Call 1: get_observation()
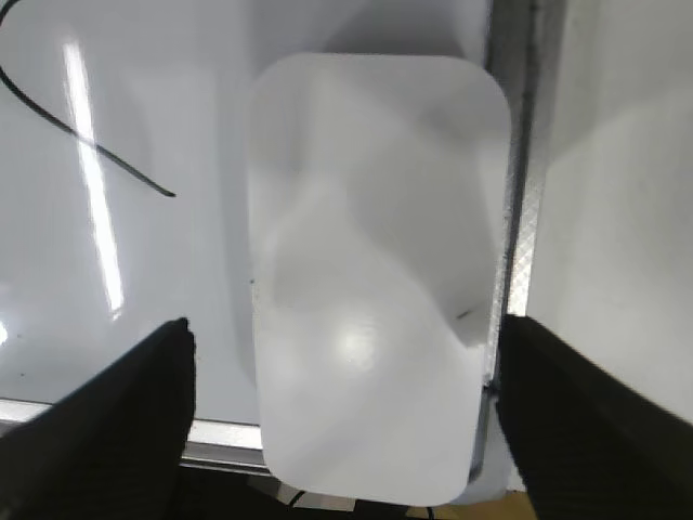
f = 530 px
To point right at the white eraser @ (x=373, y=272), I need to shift 1cm to the right and 1cm up.
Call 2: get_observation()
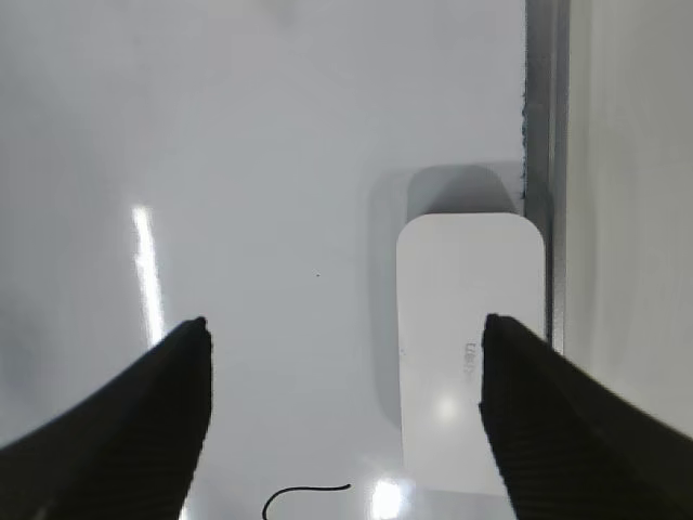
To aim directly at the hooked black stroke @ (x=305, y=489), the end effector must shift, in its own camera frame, down.
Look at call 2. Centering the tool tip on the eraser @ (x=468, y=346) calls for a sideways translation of 6cm to the right.
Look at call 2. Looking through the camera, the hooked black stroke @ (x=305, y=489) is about 30cm away.
